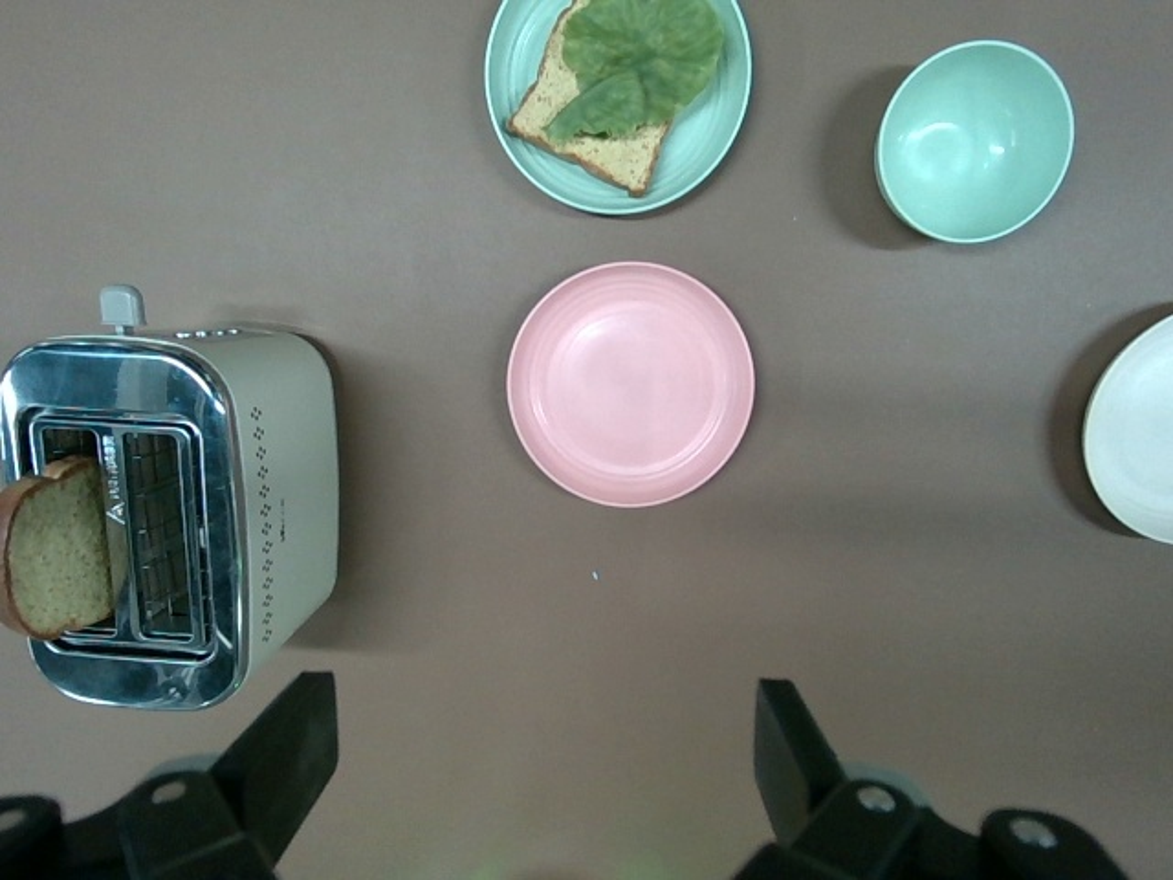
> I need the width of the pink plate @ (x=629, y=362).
19.9 centimeters
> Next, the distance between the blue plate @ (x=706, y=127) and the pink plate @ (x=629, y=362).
18.9 centimeters
